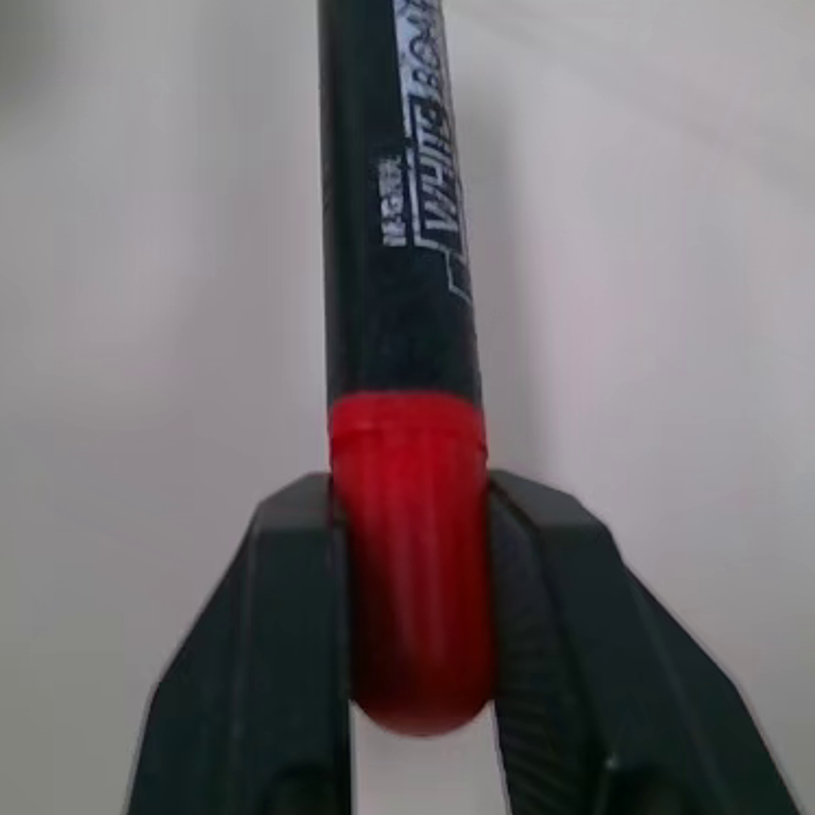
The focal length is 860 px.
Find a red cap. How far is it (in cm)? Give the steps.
Position in the image: (408, 572)
Edges: (404, 393), (422, 734)
Span in the image = √((422 − 404)² + (734 − 393)²) = 341 px
Real span ≈ 3.4 cm
Distance from the camera = focal length × real span ÷ span in the image = 860 × 3.4 ÷ 341 = 8.6 cm
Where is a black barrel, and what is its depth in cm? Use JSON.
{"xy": [399, 175], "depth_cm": 10.0}
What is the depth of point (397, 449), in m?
0.09
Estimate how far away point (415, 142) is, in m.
0.10
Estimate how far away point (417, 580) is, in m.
0.08
